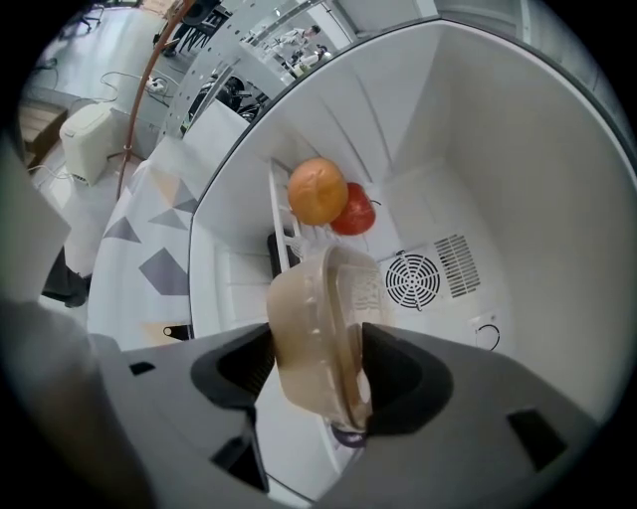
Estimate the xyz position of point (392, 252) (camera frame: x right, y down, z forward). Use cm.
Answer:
(11.9, 0.0, 22.7)

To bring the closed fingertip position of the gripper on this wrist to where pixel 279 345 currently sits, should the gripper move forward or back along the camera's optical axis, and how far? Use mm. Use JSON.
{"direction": "back", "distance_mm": 27}

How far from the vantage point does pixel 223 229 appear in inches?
9.86

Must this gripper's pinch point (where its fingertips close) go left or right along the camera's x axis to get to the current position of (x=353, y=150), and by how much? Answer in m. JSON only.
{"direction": "right", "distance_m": 0.054}

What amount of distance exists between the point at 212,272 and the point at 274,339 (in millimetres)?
216

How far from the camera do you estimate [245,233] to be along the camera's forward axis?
0.276 metres

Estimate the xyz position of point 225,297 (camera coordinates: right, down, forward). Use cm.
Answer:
(-16.4, 8.1, 23.5)

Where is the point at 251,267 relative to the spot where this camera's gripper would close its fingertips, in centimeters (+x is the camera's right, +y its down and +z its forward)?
(-13.6, -1.9, 19.6)

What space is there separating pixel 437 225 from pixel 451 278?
83mm

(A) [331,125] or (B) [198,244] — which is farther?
(B) [198,244]

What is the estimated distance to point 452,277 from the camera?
6.81 inches

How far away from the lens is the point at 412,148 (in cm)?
17.3

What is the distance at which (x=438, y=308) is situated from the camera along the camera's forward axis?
176mm

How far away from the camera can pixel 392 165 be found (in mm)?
205

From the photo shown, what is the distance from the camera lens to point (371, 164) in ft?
0.656

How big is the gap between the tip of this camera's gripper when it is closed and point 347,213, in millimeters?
150

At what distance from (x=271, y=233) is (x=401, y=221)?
0.240 m

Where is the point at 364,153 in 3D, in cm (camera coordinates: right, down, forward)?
(6.4, -13.6, 18.0)

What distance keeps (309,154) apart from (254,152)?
0.214 ft

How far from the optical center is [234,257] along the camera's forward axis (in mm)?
277

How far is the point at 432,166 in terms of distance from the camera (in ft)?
0.624

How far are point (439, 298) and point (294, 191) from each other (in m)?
0.237

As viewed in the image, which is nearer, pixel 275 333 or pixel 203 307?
pixel 275 333

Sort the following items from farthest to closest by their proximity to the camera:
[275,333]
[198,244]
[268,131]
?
[198,244] → [268,131] → [275,333]

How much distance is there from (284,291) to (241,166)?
6.46 inches

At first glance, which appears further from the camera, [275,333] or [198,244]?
[198,244]

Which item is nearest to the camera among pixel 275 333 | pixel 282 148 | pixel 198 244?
pixel 275 333
